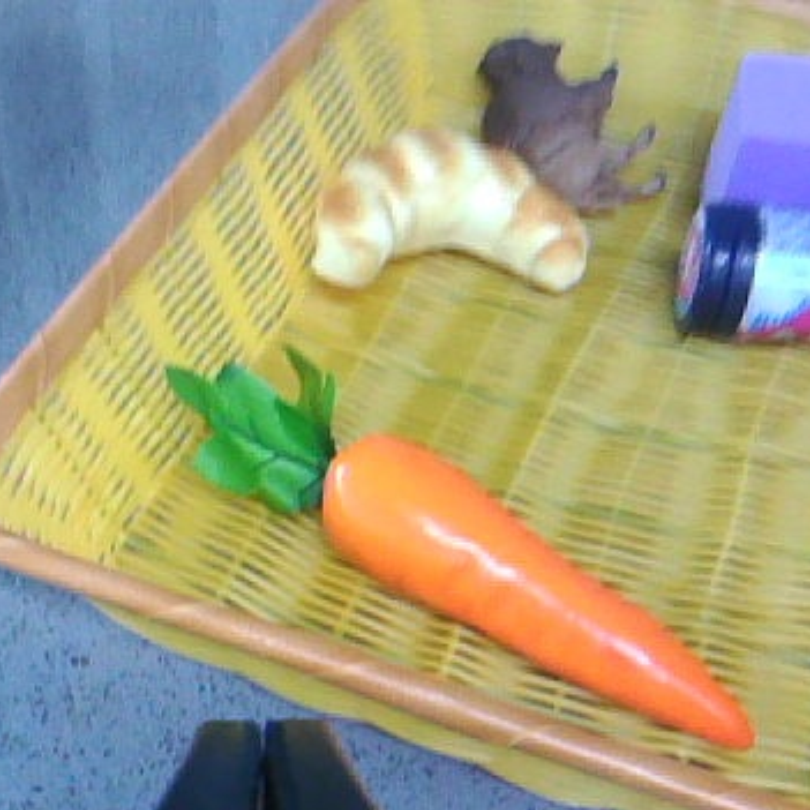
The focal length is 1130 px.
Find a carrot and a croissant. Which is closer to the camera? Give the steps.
Carrot: at (409, 518), depth ≈ 33.3 cm
Croissant: at (435, 190), depth ≈ 42.7 cm
Depths: 33.3 < 42.7
Answer: carrot
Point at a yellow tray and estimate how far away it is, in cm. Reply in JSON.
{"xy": [792, 501], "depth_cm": 38.3}
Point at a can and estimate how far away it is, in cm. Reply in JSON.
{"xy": [767, 275], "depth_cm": 40.4}
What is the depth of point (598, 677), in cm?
31.9
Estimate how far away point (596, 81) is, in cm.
47.9
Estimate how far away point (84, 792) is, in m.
0.326
